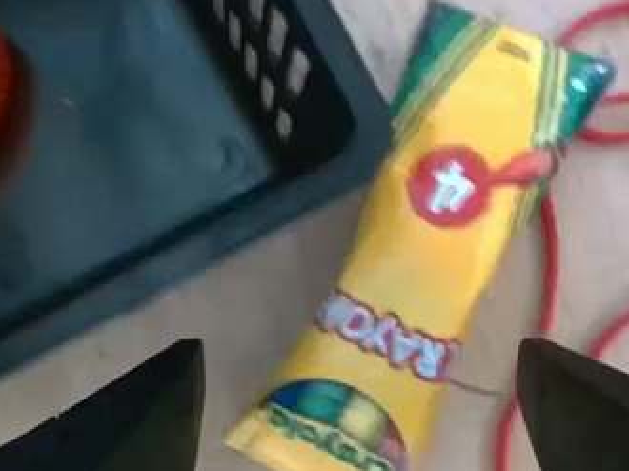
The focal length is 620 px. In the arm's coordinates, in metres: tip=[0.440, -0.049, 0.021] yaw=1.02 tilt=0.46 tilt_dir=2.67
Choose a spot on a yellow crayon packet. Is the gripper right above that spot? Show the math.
Yellow crayon packet: pixel (422, 266)
Spot straight below the gripper: (359, 359)
Gap right in the picture: about 0.010 m
Gap up in the picture: about 0.016 m
Picture right, in the arm's axes = (cos(yaw), sin(yaw)) = (cos(1.02), sin(1.02)) = (0.523, 0.852)
Picture up, in the arm's axes = (-sin(yaw), cos(yaw)) = (-0.852, 0.523)
Move = gap right * picture right + gap up * picture up = 0.010 * (0.523, 0.852) + 0.016 * (-0.852, 0.523) = (-0.008, 0.017) m
Target = tip + move = (0.440, -0.049) + (-0.008, 0.017) = (0.432, -0.032) m
Length of the move = sqrt((-0.008)^2 + 0.017^2) = 0.019 m
Lined up (within 0.02 m)? 0.019 < 0.02, so yes
